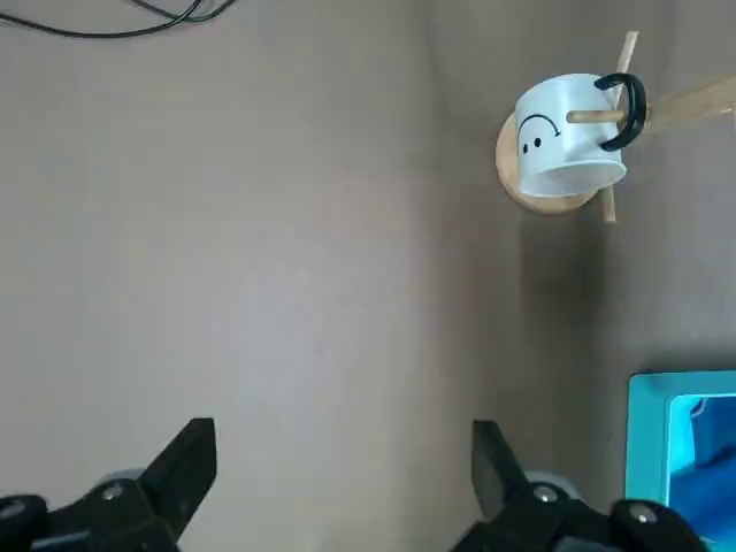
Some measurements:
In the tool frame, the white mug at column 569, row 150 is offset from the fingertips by 17.5 cm right, 13.4 cm up and 24.5 cm forward.
